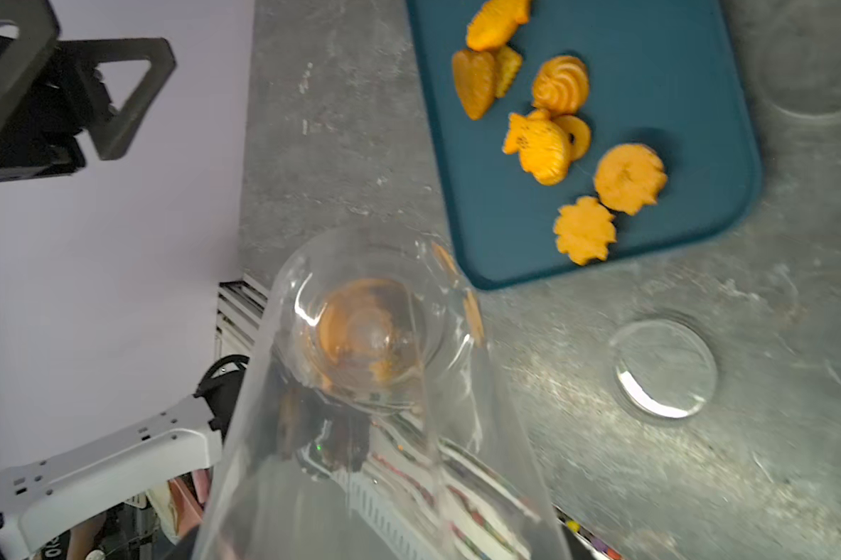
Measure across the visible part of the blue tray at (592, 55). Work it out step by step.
Real size ≈ 22.9 cm
Endpoints: (424, 95), (725, 25)
Size in the image = √((725 - 424)² + (95 - 25)²) = 309 px
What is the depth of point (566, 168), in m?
0.34
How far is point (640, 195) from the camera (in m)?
0.30
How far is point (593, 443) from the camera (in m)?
0.35
